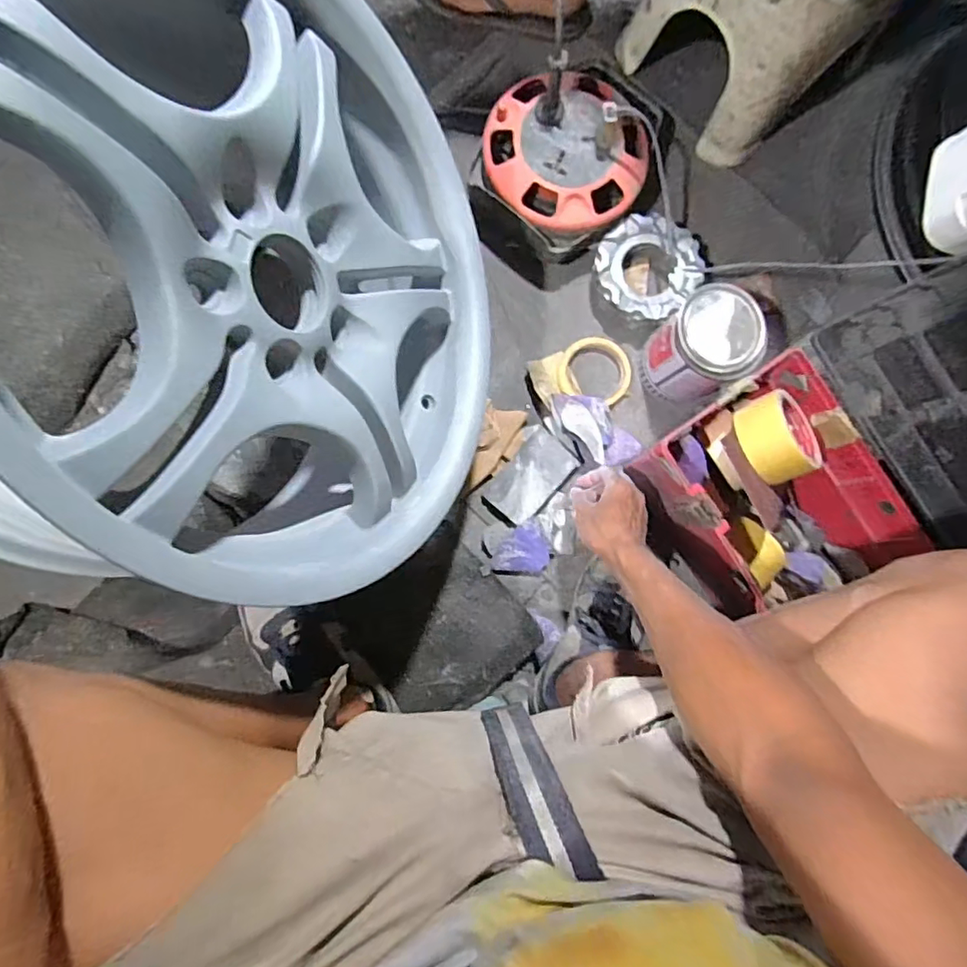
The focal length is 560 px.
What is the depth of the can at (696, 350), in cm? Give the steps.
Edges: (643, 348), (767, 348)
True span ≈ 14.9 cm
Apparent span = 767 - 643 = 124 px
Distance = focal length × true span / apparent span = 560 × 14.9 / 124 = 67.3 cm
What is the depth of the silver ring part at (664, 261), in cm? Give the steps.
Edges: (592, 268), (705, 268)
True span ≈ 14.4 cm
Apparent span = 705 - 592 = 113 px
Distance = focal length × true span / apparent span = 560 × 14.4 / 113 = 71.4 cm
